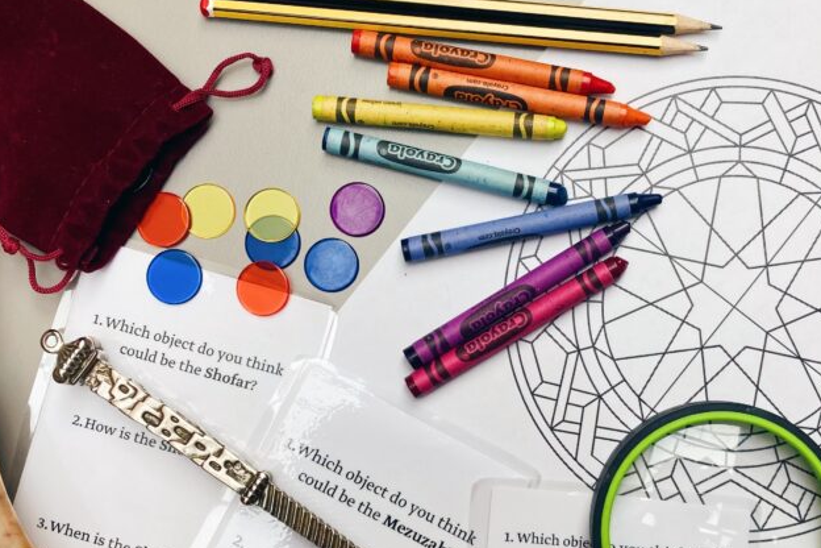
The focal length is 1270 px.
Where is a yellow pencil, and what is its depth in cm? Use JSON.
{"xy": [446, 28], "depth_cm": 43.7}
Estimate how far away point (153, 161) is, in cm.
44.7
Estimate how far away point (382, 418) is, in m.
0.439
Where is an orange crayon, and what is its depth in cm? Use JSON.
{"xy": [515, 95], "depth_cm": 43.6}
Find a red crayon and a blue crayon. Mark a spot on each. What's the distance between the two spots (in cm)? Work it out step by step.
Red crayon: at (475, 62), depth ≈ 43.8 cm
Blue crayon: at (526, 227), depth ≈ 43.3 cm
Difference across the image ≈ 6.0 cm
Depth difference = 43.8 - 43.3 = 0.5 cm
Distance = √(difference across the image² + depth difference²) = √(6.0² + 0.5²) = 6.0 cm
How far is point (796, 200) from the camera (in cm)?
43.6
